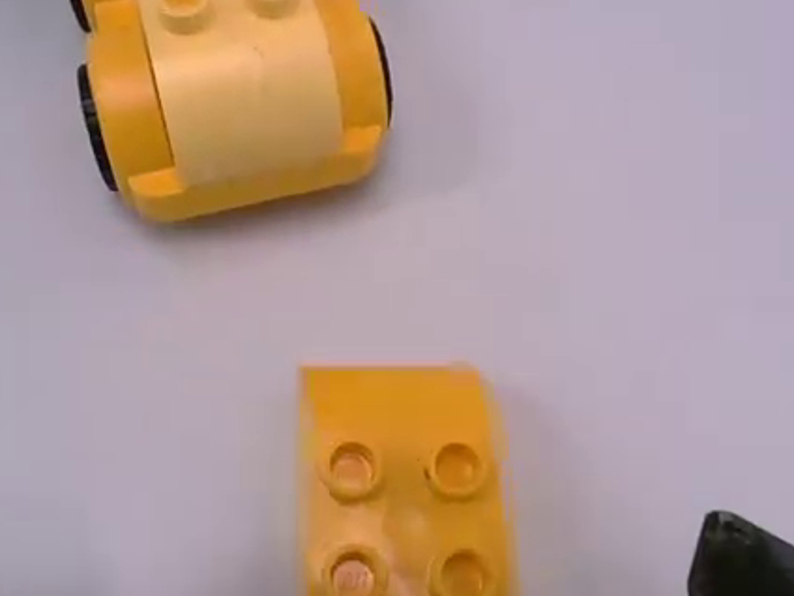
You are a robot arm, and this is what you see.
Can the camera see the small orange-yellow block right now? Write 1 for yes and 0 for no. 1
